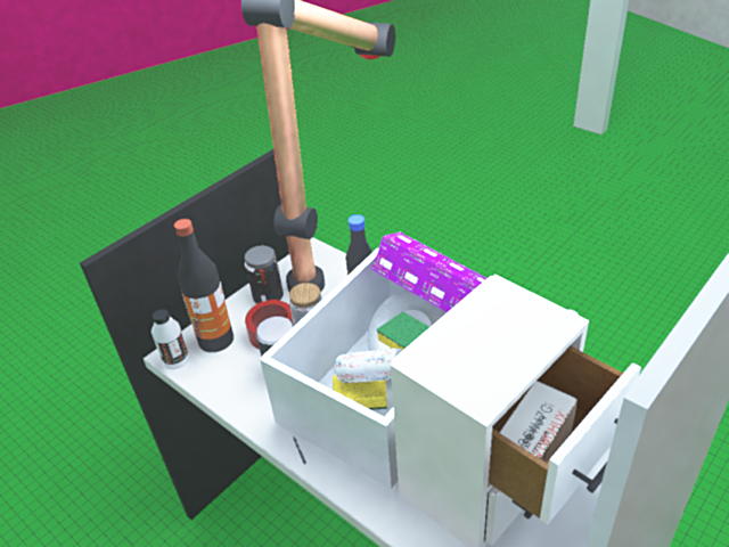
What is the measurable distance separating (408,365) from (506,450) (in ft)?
0.558

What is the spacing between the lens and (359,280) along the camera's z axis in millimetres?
1368

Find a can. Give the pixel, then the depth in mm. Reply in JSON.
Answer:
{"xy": [366, 366], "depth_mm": 1250}

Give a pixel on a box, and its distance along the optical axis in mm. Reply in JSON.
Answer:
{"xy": [425, 271], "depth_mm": 1292}

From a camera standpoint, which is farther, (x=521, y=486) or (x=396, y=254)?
(x=396, y=254)

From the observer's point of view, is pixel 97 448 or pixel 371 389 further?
pixel 97 448

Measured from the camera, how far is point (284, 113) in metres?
1.309

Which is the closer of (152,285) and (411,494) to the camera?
(411,494)

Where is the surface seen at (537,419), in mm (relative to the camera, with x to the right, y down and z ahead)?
(238, 202, 975)

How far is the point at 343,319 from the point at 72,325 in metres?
1.595

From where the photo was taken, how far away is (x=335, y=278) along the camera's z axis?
5.281 ft

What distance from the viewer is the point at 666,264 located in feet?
8.568

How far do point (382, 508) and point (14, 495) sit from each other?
4.565 ft

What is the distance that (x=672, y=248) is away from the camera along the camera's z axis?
267.9 centimetres

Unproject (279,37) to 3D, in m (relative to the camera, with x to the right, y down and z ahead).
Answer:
(-0.147, -0.411, 1.228)

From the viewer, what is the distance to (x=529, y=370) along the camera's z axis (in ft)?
3.105

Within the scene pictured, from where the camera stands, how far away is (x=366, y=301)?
1.420m

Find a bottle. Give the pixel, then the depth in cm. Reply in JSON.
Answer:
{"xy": [203, 293], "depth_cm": 135.4}

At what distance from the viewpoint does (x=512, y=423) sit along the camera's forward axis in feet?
3.195

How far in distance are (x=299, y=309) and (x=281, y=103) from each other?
1.282 feet
